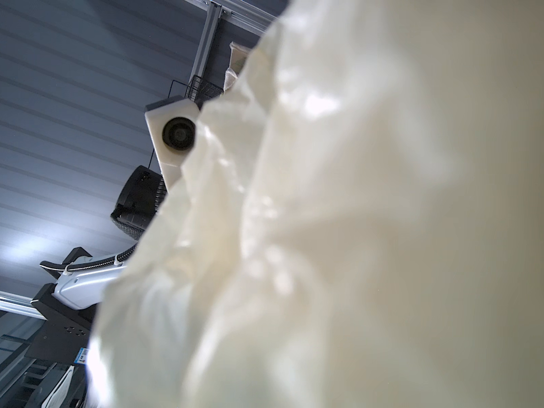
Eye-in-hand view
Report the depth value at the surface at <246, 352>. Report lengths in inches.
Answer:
2.8 in
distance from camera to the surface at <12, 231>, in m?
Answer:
0.657 m
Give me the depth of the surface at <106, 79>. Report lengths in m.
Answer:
0.631 m
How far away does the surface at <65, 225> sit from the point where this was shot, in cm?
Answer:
68.3 cm
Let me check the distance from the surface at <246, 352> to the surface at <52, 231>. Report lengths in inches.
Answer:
36.2 in
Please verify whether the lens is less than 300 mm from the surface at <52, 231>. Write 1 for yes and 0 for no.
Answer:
0
